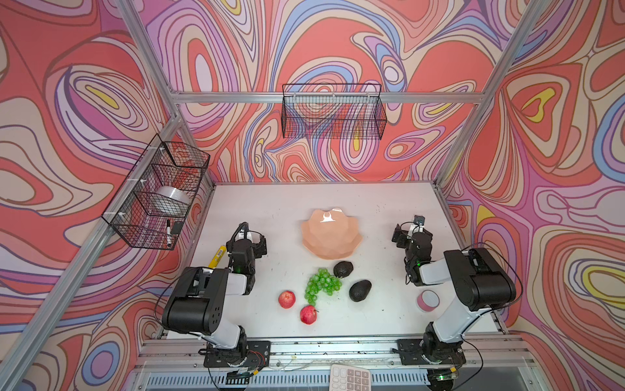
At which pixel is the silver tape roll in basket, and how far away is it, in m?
(177, 197), 0.749 m
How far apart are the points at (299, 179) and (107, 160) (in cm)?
78.5
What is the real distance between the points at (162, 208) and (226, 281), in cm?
39.4
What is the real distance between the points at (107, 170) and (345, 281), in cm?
81.8
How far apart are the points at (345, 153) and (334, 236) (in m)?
0.416
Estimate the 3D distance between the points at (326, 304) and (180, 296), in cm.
51.3
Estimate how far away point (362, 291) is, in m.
0.827
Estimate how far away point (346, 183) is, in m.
1.272
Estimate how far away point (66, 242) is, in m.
0.541
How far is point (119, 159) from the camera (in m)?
0.686
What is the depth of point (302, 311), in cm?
79.8
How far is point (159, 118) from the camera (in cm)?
87.2
